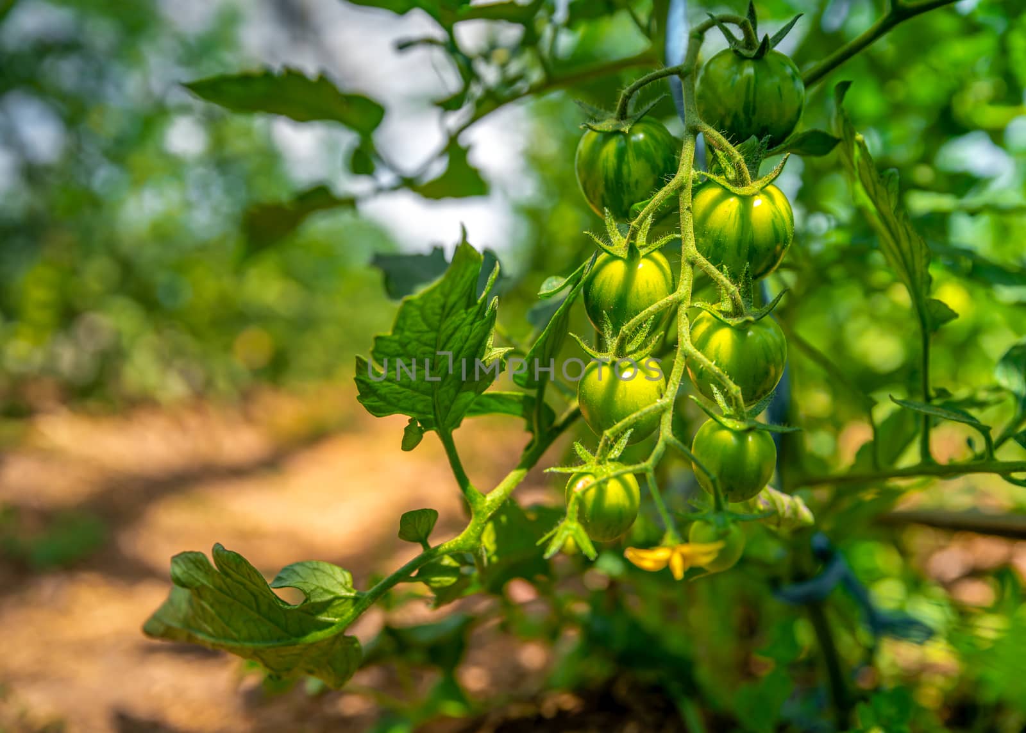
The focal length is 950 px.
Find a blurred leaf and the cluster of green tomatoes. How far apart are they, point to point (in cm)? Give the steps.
Blurred leaf: at (887, 217), depth ≈ 28.6 cm
Cluster of green tomatoes: at (651, 278), depth ≈ 24.6 cm
Gap in the image plane ≈ 8.0 cm
Depth gap = 28.6 - 24.6 = 4.0 cm
Total distance = √(gap in the image plane² + depth gap²) = √(8.0² + 4.0²) = 8.9 cm
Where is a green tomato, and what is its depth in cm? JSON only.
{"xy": [751, 95], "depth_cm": 26.3}
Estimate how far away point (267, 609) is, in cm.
26.3
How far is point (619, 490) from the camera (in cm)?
23.5
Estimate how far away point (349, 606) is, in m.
0.270
